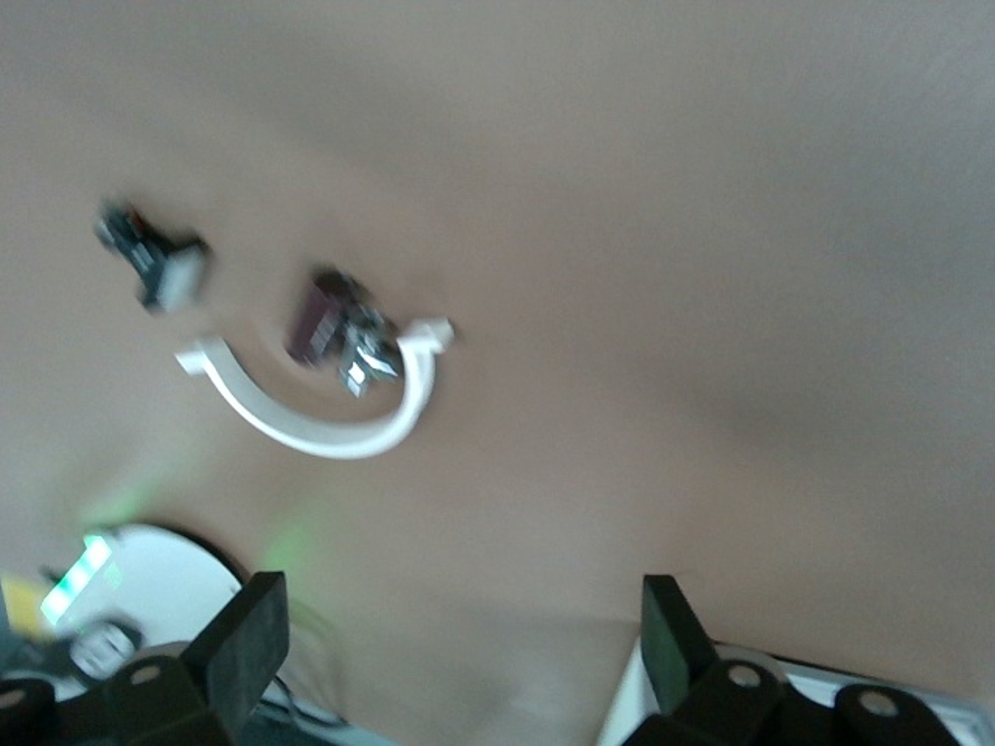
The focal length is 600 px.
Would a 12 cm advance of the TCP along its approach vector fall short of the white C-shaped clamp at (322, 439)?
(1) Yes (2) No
(1)

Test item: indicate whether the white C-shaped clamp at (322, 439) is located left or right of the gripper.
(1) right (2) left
(2)

